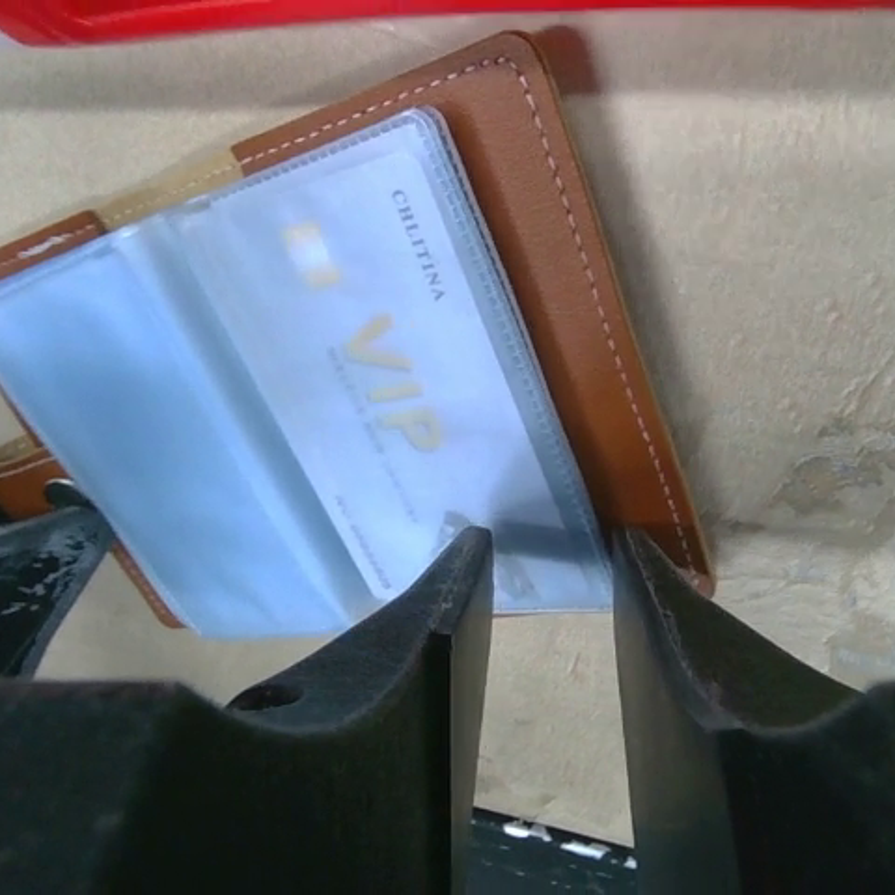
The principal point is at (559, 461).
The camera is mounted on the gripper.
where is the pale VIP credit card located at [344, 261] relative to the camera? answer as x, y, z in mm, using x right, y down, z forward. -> (-37, -34, 139)
